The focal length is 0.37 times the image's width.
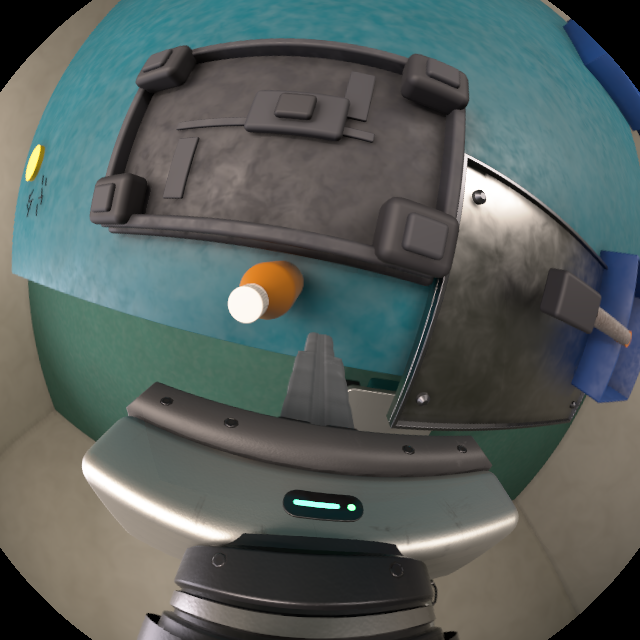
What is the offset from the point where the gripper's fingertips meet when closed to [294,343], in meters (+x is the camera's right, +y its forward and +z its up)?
(-0.045, 0.218, -0.019)

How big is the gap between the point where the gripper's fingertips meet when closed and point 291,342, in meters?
0.224

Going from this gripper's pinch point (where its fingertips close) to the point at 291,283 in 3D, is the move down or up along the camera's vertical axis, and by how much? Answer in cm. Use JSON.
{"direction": "up", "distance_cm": 6.6}

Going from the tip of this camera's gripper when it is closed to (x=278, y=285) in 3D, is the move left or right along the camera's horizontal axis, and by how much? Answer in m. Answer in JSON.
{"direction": "left", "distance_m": 0.043}

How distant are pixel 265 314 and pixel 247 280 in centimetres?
4.2

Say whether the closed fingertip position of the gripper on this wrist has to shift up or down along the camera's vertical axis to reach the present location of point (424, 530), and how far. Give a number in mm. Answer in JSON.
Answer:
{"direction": "down", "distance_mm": 27}

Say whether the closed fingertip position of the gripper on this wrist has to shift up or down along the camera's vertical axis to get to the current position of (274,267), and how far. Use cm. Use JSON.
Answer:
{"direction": "up", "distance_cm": 8.4}

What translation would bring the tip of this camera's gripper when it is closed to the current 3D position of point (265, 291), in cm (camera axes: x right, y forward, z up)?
(-5.0, 1.4, 5.0)

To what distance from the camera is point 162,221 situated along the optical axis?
29.8 centimetres

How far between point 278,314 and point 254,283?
5.6 centimetres

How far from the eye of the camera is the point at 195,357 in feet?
4.031

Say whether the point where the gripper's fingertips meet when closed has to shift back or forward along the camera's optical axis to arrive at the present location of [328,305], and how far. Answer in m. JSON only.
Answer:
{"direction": "forward", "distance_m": 0.199}

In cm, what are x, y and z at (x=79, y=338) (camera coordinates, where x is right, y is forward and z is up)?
(-199.6, 123.2, -15.4)

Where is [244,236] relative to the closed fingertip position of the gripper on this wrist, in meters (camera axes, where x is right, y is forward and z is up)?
(-0.105, 0.102, 0.142)

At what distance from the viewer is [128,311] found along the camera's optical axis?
414 mm

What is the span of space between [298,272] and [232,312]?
0.171m

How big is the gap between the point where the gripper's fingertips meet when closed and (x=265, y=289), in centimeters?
8.0

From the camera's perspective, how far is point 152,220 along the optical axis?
29.7cm

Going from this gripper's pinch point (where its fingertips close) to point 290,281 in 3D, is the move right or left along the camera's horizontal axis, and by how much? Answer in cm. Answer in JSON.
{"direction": "left", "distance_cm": 3.3}

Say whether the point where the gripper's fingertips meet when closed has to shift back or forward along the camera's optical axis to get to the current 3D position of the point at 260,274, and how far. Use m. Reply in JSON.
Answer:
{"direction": "forward", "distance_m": 0.041}
